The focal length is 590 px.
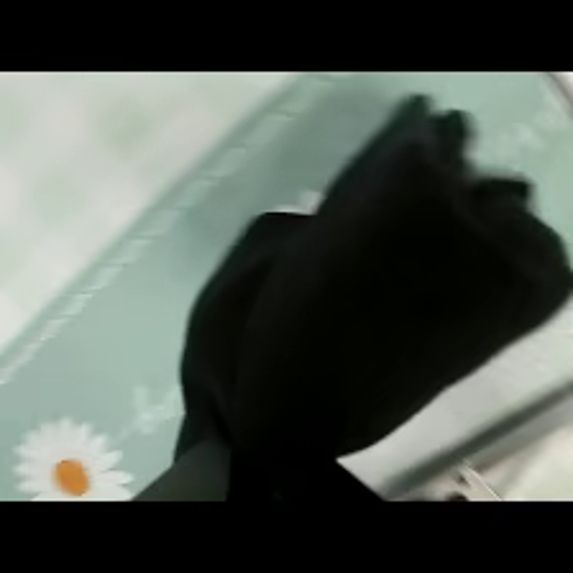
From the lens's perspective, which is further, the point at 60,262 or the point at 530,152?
the point at 60,262

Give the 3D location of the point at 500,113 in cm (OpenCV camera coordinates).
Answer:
(17.6, -14.4, 41.1)

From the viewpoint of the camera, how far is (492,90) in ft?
1.345

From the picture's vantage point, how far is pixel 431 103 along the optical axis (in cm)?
42.0

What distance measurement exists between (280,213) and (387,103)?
0.369 ft

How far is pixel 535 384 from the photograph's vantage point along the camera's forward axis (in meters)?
0.450

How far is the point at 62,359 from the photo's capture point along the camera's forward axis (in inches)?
21.32

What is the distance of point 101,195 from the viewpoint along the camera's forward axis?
500 millimetres

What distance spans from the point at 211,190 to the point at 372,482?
27.9cm

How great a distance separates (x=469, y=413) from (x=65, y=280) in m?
0.362

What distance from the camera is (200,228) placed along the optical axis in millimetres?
486

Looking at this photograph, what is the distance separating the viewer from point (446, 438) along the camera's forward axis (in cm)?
47.5

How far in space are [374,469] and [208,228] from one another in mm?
245

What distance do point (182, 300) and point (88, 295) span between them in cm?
9.0

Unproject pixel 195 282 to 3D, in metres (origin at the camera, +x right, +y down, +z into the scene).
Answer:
(-0.045, -0.031, 0.496)

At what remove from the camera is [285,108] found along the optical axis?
0.447 meters

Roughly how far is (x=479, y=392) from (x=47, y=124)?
1.367 feet

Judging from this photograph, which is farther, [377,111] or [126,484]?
[126,484]

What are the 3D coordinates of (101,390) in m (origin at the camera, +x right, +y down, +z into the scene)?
(-0.135, 0.065, 0.538)

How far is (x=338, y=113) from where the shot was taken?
43.8 centimetres
